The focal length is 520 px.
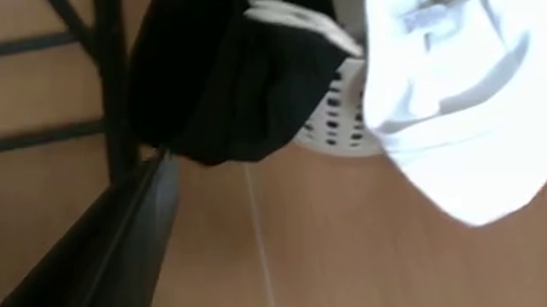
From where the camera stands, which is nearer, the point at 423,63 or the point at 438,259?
the point at 423,63

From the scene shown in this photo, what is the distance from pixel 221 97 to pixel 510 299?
0.500 meters

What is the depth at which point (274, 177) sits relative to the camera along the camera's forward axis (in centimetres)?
76.6

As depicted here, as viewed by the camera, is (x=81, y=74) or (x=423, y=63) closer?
(x=423, y=63)

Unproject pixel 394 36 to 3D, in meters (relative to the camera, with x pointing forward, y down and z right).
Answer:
(0.433, -0.097, 0.101)

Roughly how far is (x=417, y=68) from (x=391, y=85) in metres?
0.026

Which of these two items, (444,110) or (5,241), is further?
(5,241)

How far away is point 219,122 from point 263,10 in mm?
98

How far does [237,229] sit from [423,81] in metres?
0.388

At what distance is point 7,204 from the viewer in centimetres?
78.2

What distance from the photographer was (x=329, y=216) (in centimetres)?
73.5

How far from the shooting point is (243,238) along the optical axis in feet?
2.403

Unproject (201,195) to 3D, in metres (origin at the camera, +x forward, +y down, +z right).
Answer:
(0.763, 0.061, -0.100)

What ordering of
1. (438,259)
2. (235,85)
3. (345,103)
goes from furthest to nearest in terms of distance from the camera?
(438,259)
(345,103)
(235,85)

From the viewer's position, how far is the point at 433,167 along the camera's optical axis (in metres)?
0.484

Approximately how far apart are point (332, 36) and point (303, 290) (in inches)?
15.05

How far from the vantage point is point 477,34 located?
422mm

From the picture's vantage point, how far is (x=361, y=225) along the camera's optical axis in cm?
72.6

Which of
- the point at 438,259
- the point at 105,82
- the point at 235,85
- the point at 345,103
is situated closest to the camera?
the point at 235,85

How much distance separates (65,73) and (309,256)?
0.482 meters

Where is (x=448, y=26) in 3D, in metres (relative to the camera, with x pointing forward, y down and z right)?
(0.429, -0.105, 0.145)

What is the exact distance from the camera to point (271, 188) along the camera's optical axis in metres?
0.759

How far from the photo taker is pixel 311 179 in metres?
0.760
